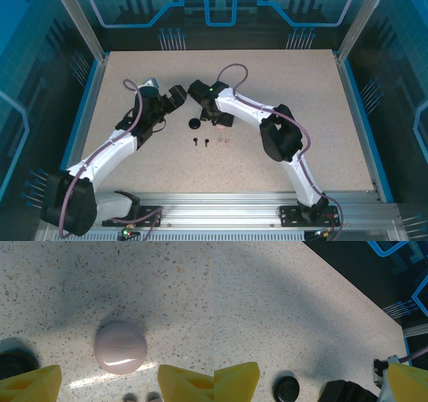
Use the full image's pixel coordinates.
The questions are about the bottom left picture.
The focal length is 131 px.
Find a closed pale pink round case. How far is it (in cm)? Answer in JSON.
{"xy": [120, 347], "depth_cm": 11.4}
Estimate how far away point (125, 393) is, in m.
0.143
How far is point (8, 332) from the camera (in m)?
0.131
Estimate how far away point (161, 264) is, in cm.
12.1
